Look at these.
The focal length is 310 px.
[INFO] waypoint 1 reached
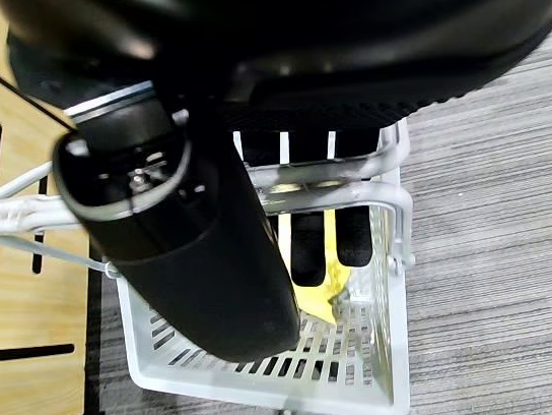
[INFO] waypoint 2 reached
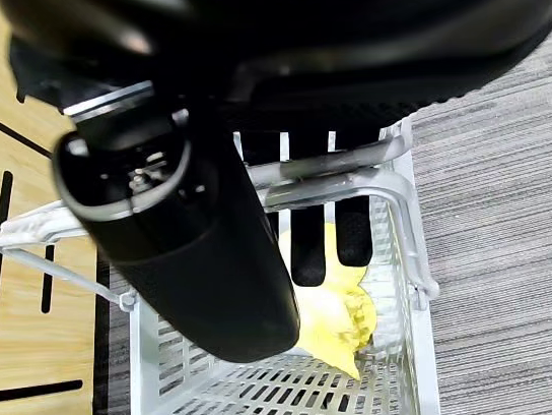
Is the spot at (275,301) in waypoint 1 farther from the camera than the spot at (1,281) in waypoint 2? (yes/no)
No.
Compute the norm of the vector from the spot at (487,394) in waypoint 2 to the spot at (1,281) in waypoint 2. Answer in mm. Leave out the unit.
800
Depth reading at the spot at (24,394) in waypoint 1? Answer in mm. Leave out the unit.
428
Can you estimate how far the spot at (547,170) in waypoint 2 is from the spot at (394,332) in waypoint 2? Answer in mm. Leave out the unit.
509
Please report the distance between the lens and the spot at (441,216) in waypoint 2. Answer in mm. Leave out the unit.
614
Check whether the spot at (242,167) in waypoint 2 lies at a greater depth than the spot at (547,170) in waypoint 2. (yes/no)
No.
